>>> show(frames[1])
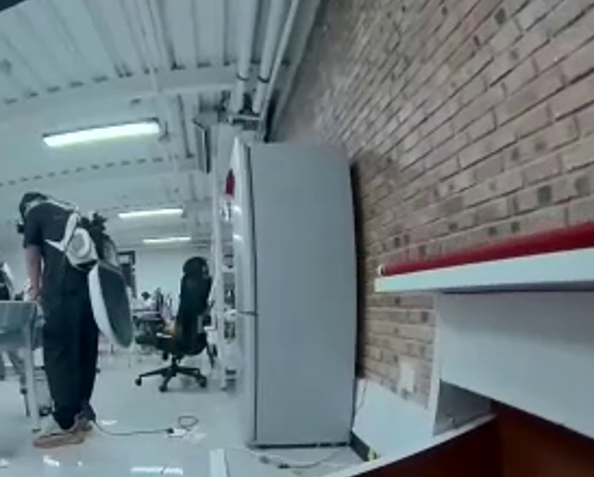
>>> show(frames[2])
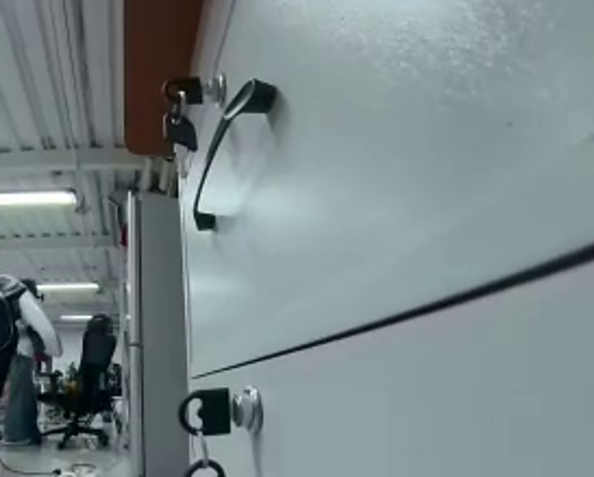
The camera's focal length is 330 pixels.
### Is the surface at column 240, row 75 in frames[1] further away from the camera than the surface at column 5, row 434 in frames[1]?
yes

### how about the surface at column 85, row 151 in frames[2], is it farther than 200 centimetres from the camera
yes

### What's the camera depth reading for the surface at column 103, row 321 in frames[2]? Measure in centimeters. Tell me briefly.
About 242 centimetres.

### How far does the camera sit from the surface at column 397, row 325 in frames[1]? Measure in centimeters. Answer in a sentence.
Its depth is about 142 centimetres.

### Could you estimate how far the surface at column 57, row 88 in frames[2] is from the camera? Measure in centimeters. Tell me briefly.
Close to 230 centimetres.

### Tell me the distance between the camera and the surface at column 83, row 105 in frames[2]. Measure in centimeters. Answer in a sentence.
Its depth is about 255 centimetres.

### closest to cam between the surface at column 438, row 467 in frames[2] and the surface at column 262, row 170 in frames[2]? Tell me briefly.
the surface at column 438, row 467 in frames[2]

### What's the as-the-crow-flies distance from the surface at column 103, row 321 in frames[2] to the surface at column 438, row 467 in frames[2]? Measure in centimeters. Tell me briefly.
approx 295 centimetres

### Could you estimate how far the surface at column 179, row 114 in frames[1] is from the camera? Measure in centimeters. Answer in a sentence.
I'd say 366 centimetres.

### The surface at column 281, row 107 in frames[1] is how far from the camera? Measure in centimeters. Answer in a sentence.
It's about 327 centimetres away.

